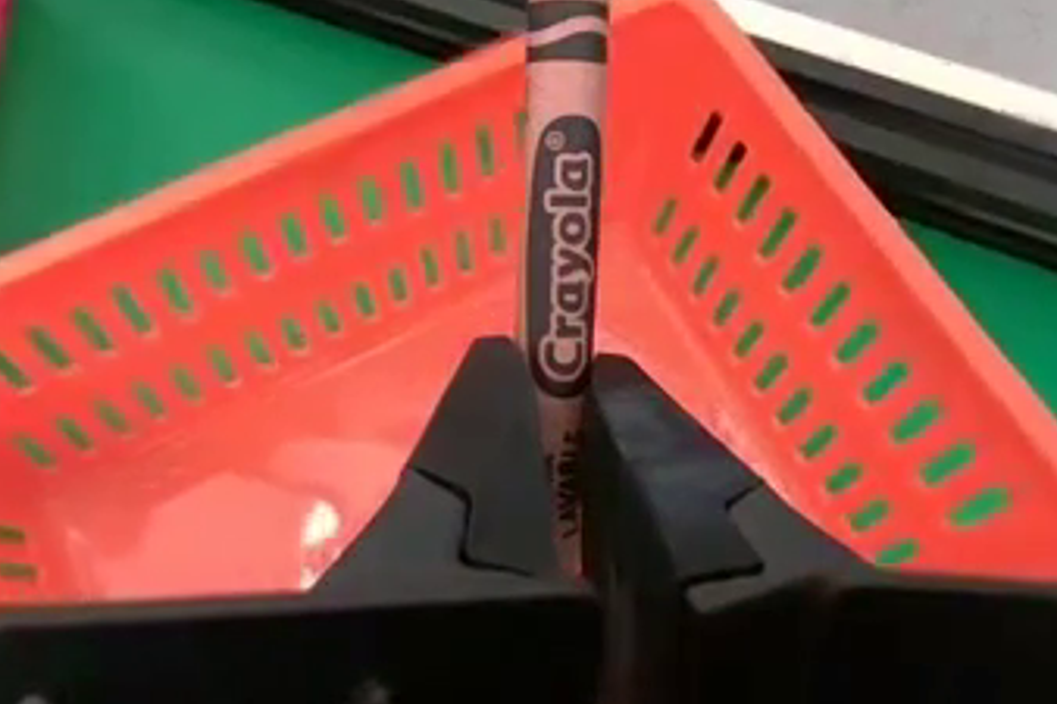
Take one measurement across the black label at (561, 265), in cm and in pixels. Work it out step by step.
Actual size: about 2.8 cm
Edge pixels: (554, 395), (569, 117)
Apparent size = sqrt((569 - 554)^2 + (395 - 117)^2) = 278 px
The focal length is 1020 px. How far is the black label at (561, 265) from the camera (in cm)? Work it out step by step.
Depth = focal length * actual size / apparent size = 1020 * 2.8 / 278 = 10.3 cm
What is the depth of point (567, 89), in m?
0.103
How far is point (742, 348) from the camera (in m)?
0.186
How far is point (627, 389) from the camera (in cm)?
9.5
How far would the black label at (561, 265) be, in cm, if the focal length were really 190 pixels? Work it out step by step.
Depth = focal length * actual size / apparent size = 190 * 2.8 / 278 = 1.9 cm
